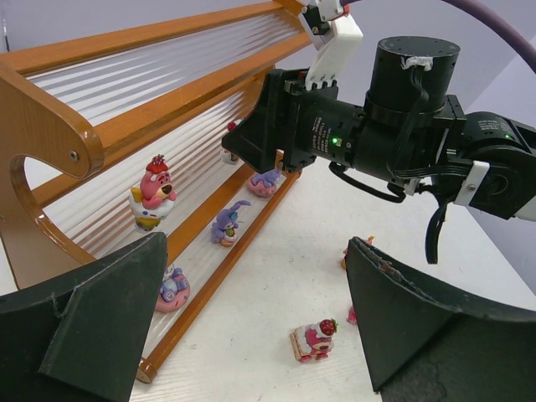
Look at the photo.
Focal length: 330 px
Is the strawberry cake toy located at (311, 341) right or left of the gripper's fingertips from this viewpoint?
right
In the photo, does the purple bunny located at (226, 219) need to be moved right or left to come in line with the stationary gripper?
right
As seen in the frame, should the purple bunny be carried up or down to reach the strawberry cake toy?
down
